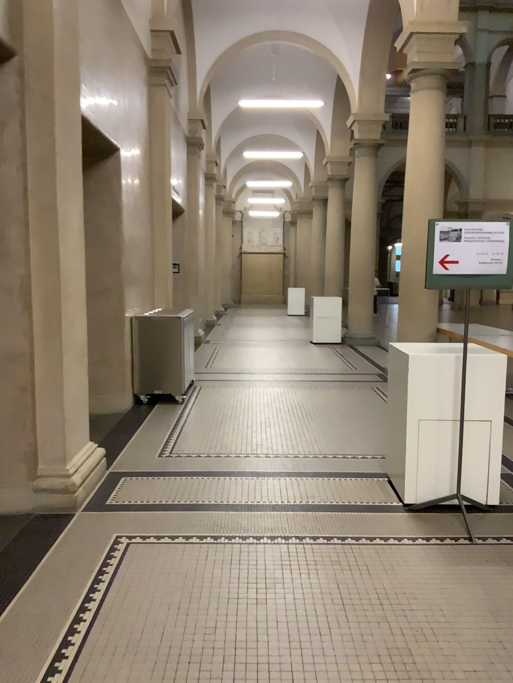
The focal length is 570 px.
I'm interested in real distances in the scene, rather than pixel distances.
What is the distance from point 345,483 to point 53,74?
3.25 metres

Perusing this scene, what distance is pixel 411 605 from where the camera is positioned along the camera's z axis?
2.56 metres

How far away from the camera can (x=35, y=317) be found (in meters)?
3.44

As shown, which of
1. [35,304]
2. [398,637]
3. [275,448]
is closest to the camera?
[398,637]

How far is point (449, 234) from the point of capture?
3.30 m

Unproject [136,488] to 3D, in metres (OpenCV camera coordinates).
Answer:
(-0.83, 1.02, 3.91)

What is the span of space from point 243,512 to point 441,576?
4.08 ft

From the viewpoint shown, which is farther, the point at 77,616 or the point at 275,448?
the point at 275,448

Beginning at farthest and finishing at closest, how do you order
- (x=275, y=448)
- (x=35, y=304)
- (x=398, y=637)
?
(x=275, y=448), (x=35, y=304), (x=398, y=637)

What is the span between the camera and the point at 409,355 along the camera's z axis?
363cm

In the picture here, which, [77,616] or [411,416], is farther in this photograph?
[411,416]

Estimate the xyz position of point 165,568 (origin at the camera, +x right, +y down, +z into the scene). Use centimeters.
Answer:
(-46, 116, 287)

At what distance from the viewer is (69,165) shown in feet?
11.4

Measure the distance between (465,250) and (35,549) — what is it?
2928mm

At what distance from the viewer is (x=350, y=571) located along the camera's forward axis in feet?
9.38

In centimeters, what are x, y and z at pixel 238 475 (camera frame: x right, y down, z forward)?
(-15, 100, 419)

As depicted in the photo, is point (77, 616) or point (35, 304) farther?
point (35, 304)

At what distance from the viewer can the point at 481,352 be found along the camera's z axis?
3.57 metres

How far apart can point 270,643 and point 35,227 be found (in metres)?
2.59

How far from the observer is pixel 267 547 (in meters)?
3.11

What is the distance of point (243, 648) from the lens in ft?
7.45

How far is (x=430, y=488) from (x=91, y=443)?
2417mm

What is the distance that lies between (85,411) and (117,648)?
2.00 m
